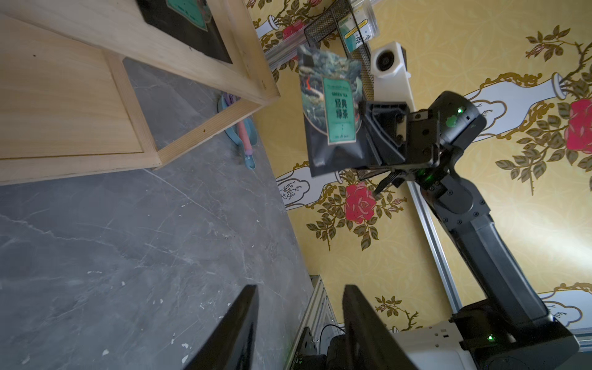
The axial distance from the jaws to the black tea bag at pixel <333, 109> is 110 mm.
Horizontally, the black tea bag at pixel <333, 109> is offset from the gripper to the right.
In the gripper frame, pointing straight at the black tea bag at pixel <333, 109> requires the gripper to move up.
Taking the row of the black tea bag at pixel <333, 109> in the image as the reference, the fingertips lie below it.
